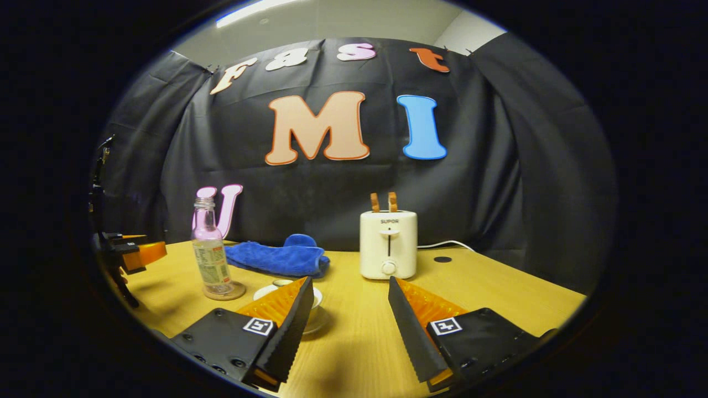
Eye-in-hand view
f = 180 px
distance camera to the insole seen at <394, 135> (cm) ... Can't see any insole
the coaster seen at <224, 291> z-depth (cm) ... 24.1
